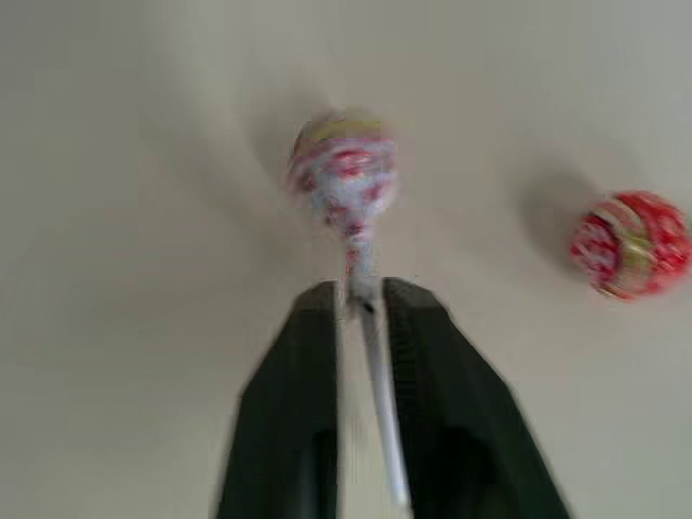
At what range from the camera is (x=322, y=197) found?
0.101m

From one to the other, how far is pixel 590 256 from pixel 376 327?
0.221 ft

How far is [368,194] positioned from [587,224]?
0.068m

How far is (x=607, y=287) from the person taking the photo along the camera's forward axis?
0.119m

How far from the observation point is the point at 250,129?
0.416 feet

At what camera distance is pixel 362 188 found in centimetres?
10.0

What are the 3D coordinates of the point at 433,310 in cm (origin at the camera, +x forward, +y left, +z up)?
(7.6, -1.7, -1.0)

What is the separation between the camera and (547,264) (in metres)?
0.129

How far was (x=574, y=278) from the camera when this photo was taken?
12.9 cm

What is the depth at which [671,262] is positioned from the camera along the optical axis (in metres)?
0.112

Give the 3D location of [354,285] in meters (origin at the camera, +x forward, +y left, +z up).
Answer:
(0.106, -0.004, -0.007)

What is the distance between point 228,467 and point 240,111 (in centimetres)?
10.2

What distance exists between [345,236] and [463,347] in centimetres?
4.5

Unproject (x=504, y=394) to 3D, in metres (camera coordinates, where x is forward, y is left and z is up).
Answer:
(0.065, -0.026, -0.021)

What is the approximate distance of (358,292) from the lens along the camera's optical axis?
105 mm

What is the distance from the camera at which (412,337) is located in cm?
7.2
